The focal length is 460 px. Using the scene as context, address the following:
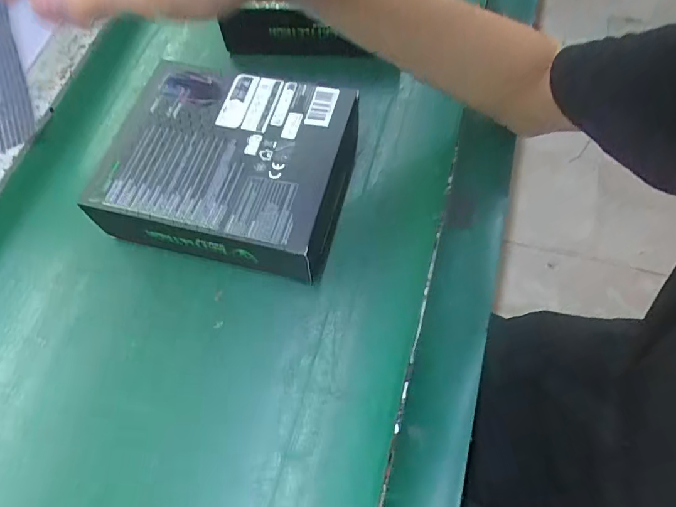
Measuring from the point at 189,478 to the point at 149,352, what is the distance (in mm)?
98

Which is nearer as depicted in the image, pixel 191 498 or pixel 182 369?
pixel 191 498

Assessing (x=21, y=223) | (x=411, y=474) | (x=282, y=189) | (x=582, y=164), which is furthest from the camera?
(x=582, y=164)

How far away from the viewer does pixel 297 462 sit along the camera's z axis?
1.066ft

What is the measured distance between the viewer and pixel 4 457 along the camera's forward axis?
33.3 cm

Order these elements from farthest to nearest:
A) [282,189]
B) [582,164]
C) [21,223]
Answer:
[582,164], [21,223], [282,189]

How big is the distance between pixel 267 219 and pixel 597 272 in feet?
3.520

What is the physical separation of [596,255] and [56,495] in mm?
1180

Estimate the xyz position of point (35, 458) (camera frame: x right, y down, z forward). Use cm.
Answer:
(-21.6, 14.6, 33.1)

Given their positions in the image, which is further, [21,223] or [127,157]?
[21,223]

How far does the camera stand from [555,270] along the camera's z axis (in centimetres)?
113.3

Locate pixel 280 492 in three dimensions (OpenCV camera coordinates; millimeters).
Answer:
(-39, 164, 318)

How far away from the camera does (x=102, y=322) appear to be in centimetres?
36.6

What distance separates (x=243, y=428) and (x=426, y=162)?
306 mm

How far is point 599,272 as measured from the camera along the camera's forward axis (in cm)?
115.1

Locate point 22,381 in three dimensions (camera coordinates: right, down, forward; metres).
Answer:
(-0.240, 0.097, 0.352)

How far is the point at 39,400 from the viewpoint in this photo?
1.133 ft

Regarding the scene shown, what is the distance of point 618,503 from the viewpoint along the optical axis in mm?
385

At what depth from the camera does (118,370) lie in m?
0.354

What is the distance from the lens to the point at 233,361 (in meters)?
0.354

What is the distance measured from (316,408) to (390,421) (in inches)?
2.16

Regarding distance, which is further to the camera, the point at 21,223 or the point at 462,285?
the point at 21,223

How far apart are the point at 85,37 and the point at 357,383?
1.519 ft
